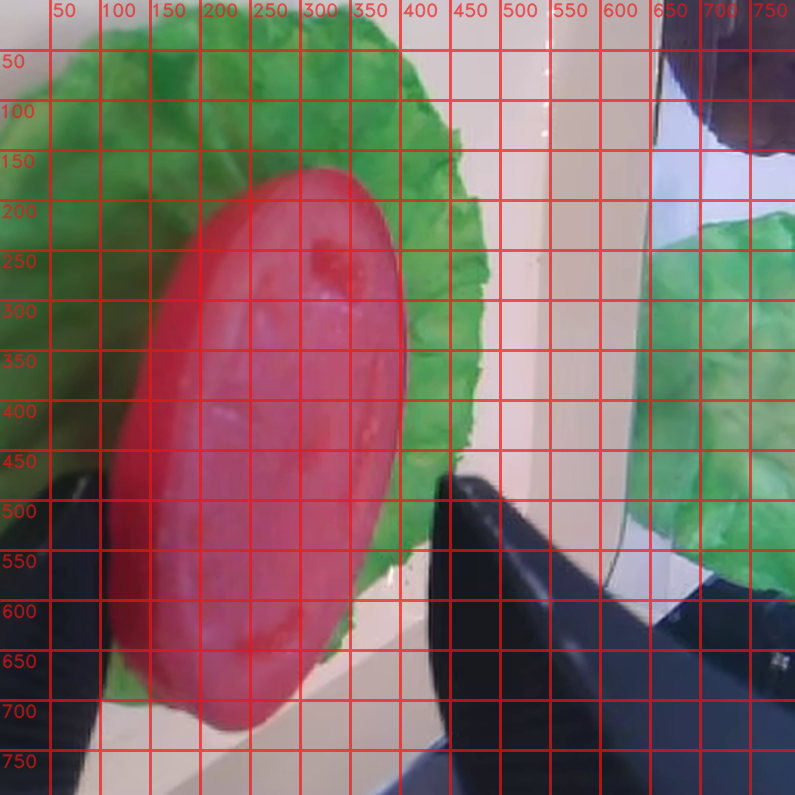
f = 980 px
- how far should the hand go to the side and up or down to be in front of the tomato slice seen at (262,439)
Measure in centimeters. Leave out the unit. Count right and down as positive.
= -0.2, -0.8
